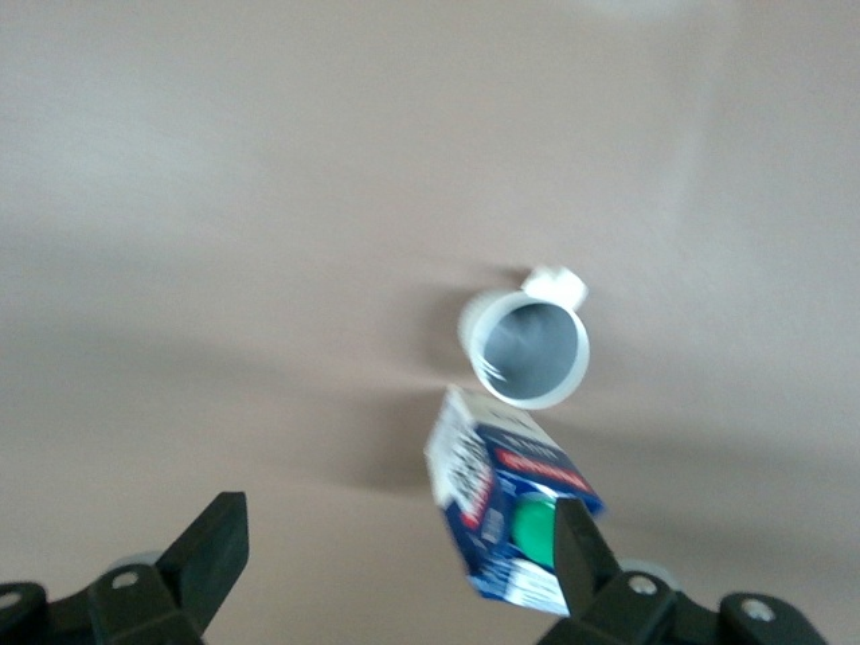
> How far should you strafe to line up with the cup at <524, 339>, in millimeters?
Right: 92 mm
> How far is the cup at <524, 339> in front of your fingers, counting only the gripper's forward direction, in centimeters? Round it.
Approx. 31 cm
